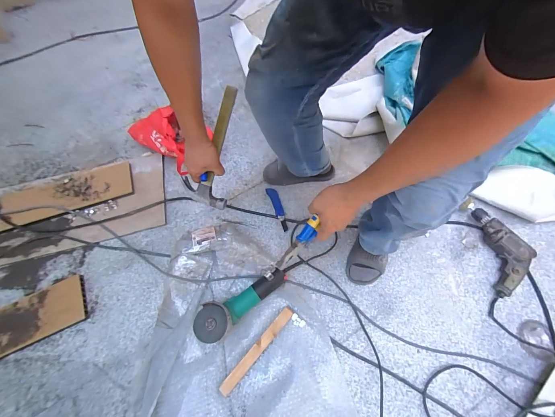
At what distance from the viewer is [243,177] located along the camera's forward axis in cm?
108.1

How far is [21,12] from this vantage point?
1.683m

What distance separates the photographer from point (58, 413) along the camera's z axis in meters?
0.753

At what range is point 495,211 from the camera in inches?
37.69

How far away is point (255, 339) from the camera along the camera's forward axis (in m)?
0.798

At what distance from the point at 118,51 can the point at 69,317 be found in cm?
142.2

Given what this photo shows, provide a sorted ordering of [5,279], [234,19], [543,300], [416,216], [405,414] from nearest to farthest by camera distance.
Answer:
[416,216] < [405,414] < [543,300] < [5,279] < [234,19]

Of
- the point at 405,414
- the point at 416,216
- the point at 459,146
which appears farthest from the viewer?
the point at 405,414

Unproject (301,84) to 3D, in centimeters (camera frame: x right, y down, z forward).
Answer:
(5.2, -26.7, 58.4)

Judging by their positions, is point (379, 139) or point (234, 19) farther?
point (234, 19)

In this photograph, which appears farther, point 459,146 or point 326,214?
point 326,214

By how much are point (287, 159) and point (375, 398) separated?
2.386ft

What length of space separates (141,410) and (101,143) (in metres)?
0.999

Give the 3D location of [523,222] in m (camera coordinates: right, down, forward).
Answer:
(0.841, 0.049, 0.922)

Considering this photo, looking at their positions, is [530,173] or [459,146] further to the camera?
[530,173]

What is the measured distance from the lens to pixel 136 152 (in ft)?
3.821

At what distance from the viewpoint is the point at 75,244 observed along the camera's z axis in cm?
97.7

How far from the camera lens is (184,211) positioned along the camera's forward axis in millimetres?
1016

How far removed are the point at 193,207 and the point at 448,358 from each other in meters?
0.948

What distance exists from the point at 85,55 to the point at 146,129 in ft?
2.898

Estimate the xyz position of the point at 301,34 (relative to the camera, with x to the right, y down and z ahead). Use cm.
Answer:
(4.5, -32.0, 49.7)

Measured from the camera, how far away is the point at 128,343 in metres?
0.819

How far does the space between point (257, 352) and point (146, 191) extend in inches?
28.30
